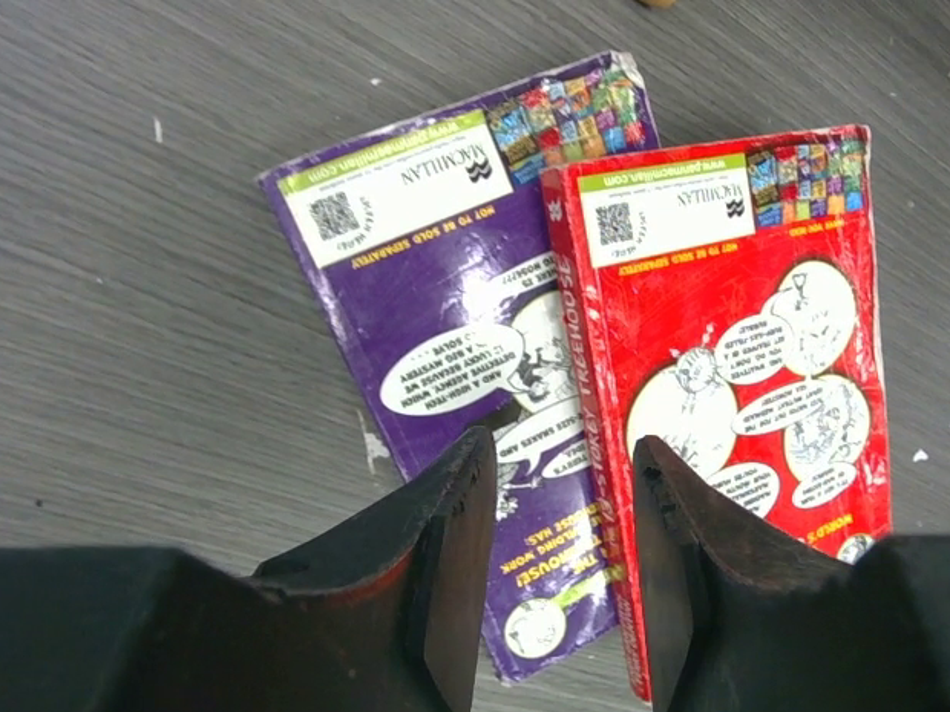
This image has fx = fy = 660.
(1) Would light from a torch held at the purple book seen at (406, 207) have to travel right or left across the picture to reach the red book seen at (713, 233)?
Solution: right
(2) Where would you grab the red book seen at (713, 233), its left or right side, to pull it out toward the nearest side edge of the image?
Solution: right
